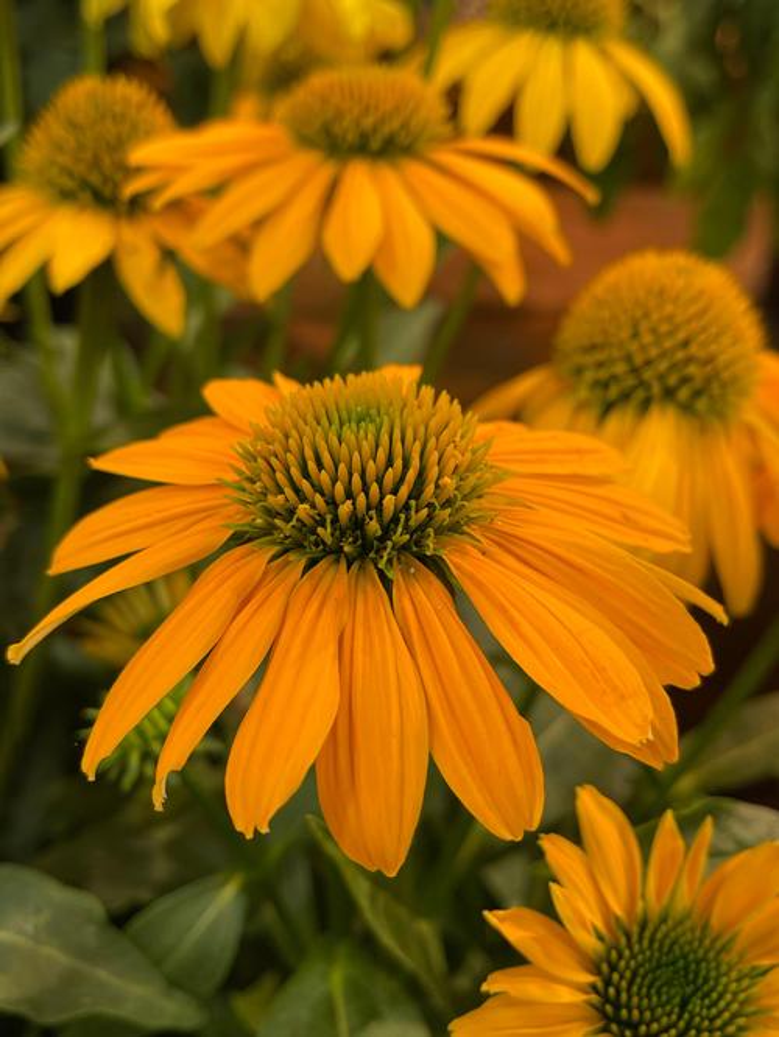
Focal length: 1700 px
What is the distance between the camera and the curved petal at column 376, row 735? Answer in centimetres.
~20.1 cm

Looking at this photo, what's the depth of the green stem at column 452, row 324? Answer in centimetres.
~32.9 cm

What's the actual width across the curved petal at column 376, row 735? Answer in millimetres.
~11 mm

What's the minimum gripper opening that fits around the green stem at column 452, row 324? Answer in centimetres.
~0.4 cm

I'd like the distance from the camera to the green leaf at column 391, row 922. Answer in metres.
~0.250 m

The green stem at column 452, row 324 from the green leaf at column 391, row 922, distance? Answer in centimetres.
~12.6 cm

